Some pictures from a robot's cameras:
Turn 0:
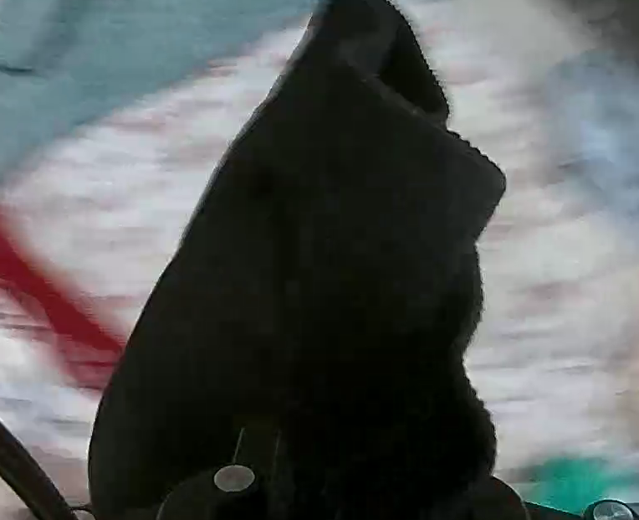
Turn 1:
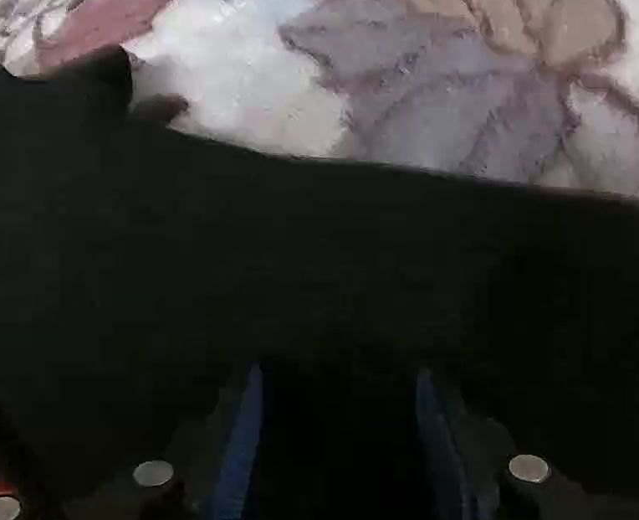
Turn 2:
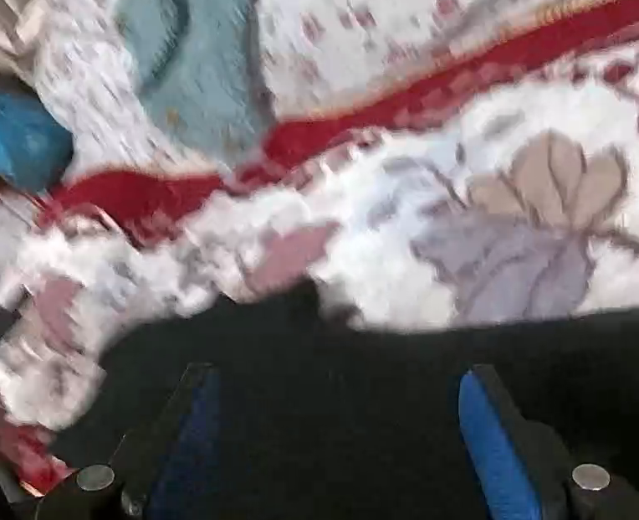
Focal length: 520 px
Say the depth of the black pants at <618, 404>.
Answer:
About 150 mm from the camera.
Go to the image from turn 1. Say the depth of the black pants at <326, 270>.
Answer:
Maybe 118 mm.
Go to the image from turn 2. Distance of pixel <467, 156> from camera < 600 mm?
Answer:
Yes.
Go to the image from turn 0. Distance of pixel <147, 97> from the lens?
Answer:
Roughly 619 mm from the viewpoint.
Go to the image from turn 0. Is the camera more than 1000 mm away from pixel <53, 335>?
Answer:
No.
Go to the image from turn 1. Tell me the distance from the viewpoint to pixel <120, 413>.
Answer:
Its depth is about 115 mm.
